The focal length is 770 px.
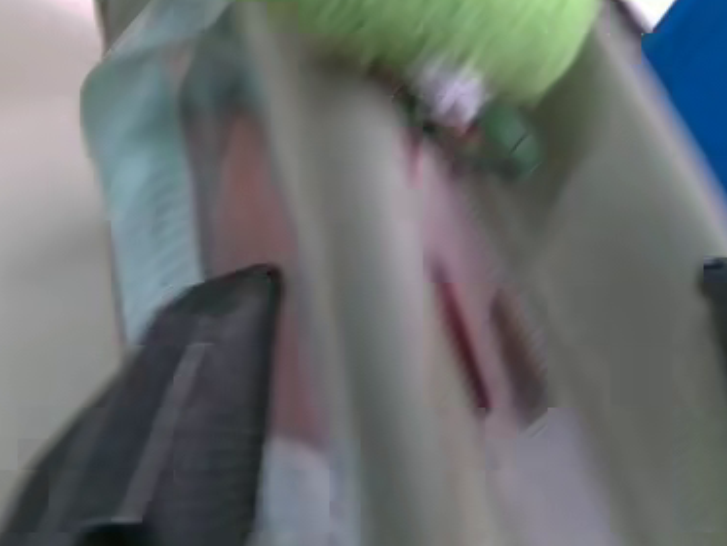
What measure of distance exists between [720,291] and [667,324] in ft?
0.04

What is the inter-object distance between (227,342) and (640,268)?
60mm

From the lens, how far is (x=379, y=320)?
0.291 ft

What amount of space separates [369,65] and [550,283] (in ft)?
0.15

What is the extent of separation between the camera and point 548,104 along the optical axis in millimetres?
119

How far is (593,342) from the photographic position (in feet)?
0.36

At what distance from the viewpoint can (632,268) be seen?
0.11 metres

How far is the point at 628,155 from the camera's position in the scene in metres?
0.11

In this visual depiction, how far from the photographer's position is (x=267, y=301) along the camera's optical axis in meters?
0.10

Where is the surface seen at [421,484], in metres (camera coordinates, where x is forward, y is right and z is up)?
(0.081, 0.006, -0.022)

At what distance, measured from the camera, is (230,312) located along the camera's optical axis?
0.276 ft

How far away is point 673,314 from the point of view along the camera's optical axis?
10.3 cm

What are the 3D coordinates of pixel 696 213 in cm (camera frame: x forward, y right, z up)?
(10.5, 4.7, 0.8)

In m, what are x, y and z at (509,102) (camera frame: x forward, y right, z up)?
(0.110, 0.021, 0.025)

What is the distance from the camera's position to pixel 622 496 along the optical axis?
4.07 inches

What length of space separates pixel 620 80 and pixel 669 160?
0.048 ft

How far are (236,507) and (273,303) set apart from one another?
0.091 ft
